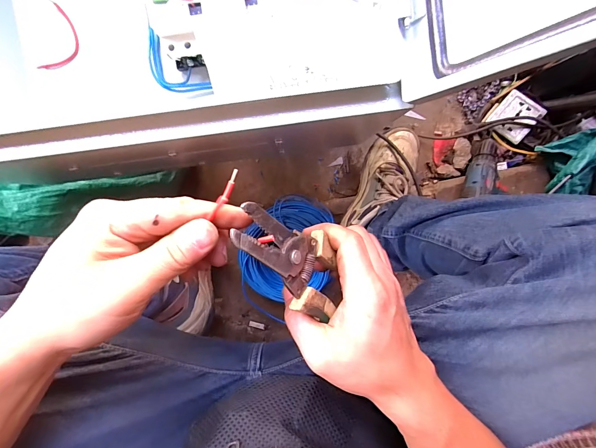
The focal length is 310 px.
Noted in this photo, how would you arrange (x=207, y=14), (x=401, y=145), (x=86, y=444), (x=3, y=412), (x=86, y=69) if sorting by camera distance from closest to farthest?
(x=3, y=412), (x=86, y=444), (x=207, y=14), (x=86, y=69), (x=401, y=145)

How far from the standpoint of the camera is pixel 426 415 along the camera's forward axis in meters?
0.223

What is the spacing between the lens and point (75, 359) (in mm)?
261

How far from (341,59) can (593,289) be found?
0.912 ft

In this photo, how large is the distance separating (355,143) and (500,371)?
1.891ft

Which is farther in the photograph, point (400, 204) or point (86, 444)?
point (400, 204)

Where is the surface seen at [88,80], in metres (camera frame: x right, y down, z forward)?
(-0.270, -0.185, 0.404)

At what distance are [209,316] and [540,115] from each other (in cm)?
81.7

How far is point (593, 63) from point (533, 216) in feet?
1.865

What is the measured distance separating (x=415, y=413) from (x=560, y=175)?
2.068 feet

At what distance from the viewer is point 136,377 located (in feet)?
0.957

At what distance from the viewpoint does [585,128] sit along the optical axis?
25.78 inches

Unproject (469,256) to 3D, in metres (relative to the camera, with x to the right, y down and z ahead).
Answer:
(0.182, 0.034, 0.333)

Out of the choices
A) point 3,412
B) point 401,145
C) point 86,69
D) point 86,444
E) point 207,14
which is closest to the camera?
point 3,412

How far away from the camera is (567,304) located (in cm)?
22.5

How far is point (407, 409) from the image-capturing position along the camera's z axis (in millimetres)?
219

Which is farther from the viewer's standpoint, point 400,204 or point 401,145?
point 401,145

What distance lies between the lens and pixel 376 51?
0.971 feet

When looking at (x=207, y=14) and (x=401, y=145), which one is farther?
(x=401, y=145)

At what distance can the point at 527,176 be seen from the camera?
0.691 m

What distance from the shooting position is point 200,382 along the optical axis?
1.039 ft

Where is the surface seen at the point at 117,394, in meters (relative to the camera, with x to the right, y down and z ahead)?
(-0.162, 0.153, 0.282)

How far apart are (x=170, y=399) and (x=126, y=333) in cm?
7.7
